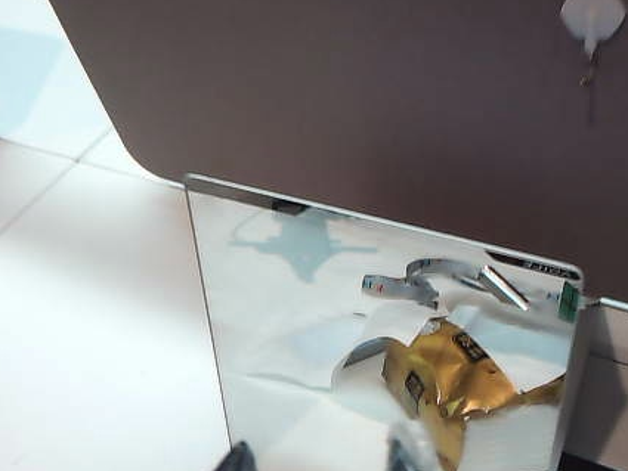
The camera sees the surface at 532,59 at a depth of 36.1 cm.
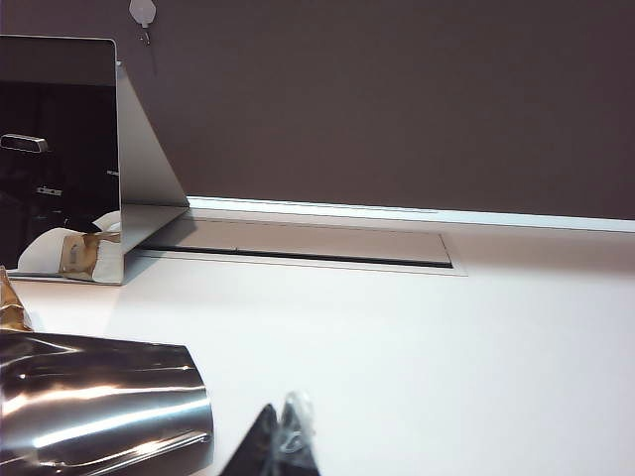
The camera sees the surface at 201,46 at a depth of 54.4 cm.
